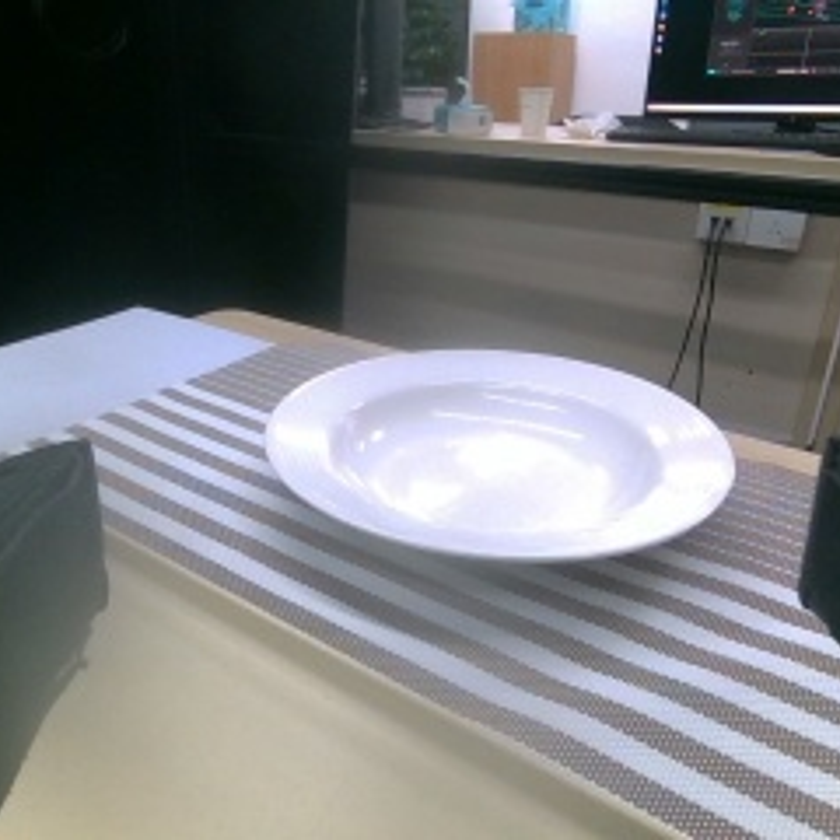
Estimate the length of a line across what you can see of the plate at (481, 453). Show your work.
Physical span ≈ 20.3 cm
Edge pixels: (266, 439), (734, 472)
Span in the image = sqrt((734 - 266)^2 + (472 - 439)^2) = 469 px
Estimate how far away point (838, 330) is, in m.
1.31
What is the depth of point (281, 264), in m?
1.48
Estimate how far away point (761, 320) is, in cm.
136.8
